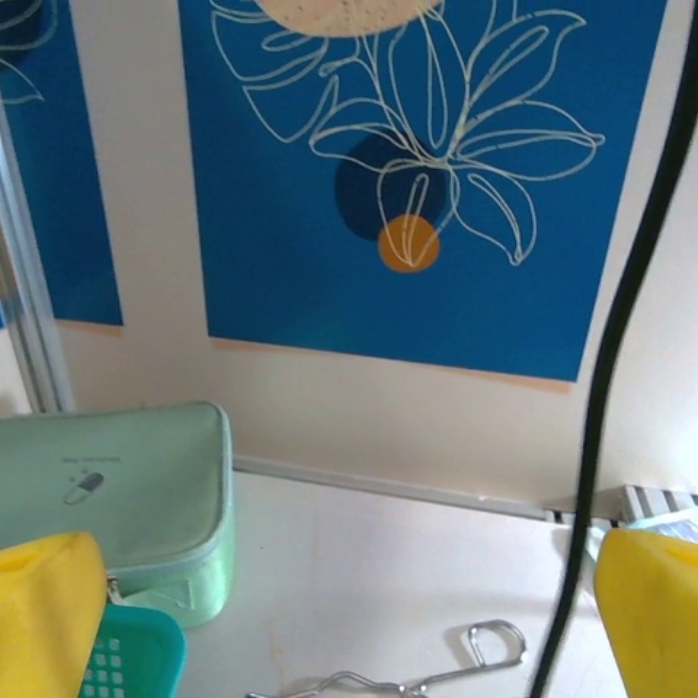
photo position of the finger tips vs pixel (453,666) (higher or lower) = higher
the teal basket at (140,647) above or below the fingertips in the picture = below
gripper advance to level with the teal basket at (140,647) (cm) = 17.7
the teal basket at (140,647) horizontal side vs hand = left
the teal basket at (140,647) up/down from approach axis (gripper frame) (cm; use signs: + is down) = 26.2
